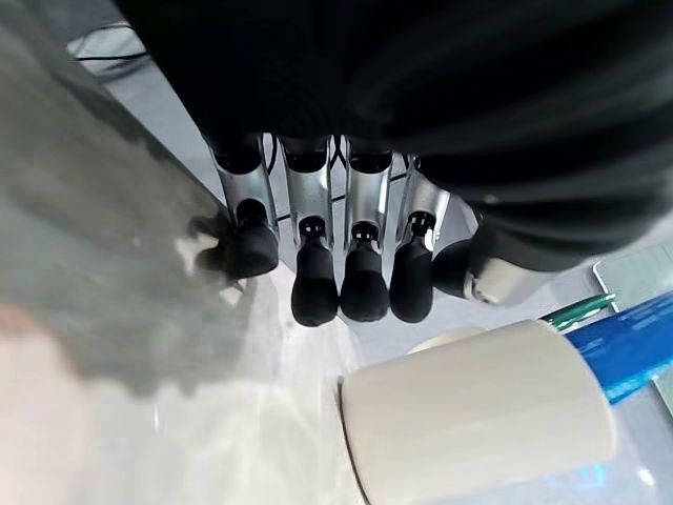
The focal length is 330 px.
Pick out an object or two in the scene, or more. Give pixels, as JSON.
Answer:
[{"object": "thin green brush handle", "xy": [575, 309]}]

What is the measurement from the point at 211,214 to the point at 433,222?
0.086m

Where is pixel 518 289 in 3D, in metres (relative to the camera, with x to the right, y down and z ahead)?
(0.052, 0.005, 0.099)

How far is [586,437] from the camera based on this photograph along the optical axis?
0.569 ft

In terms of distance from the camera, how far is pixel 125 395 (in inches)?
2.79

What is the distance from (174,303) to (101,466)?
0.042 meters

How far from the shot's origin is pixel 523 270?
0.089m

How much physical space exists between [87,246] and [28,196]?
0.045 feet

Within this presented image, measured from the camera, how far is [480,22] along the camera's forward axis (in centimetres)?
4.3

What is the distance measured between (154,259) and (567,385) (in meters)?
0.200

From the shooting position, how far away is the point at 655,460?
1.230 ft

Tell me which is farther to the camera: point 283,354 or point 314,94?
point 283,354

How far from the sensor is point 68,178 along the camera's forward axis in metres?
0.070

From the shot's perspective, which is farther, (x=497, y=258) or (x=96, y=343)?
(x=497, y=258)

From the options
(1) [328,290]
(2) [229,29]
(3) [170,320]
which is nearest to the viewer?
(2) [229,29]

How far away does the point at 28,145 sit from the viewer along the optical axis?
0.064 m

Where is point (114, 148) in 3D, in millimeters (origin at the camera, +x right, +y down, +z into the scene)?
(-60, -32, 86)

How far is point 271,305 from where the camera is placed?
0.525ft
